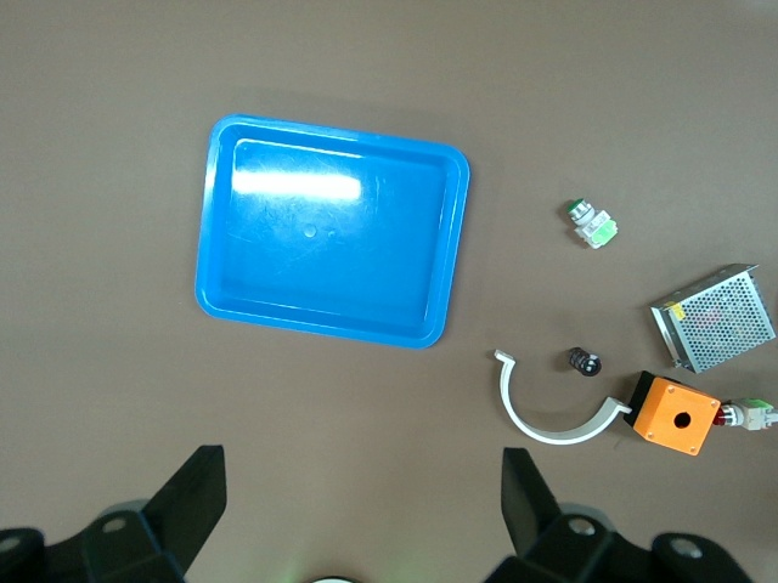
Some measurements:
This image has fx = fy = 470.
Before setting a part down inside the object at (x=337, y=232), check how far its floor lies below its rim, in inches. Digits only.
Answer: 1.0
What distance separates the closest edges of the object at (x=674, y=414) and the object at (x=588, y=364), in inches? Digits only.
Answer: 2.7
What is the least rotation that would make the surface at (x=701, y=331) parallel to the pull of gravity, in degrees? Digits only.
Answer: 88
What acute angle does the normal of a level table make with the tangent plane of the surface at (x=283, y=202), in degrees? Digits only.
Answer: 90
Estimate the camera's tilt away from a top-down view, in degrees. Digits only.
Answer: 7
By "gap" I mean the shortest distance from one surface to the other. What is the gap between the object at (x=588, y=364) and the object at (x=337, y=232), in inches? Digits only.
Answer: 7.0
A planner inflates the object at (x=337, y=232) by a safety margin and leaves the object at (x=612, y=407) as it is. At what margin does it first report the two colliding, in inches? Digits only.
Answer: 3.1
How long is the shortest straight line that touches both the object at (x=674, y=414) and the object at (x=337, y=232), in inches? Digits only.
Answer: 10.7
